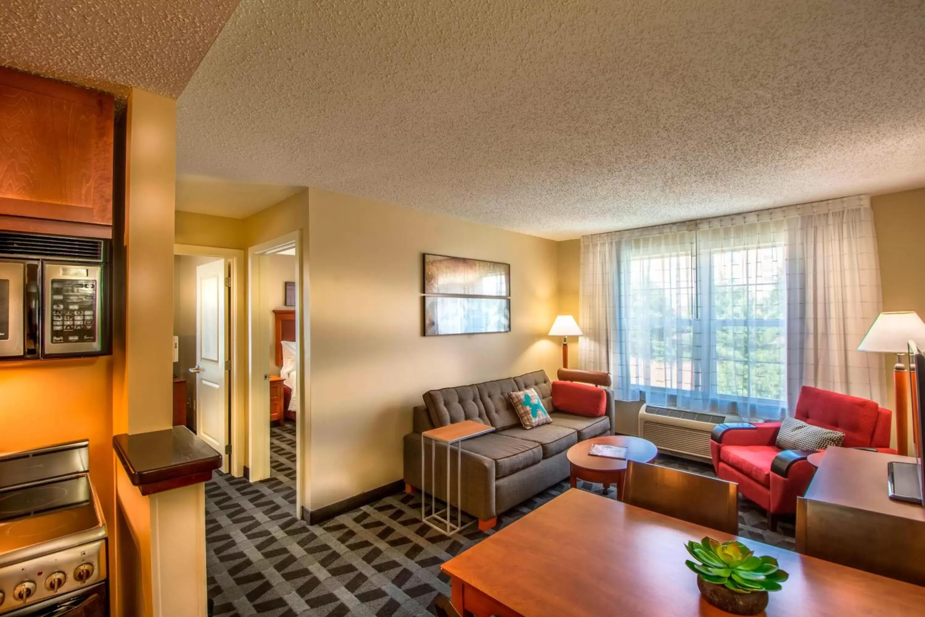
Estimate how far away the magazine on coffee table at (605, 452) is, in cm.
314.6
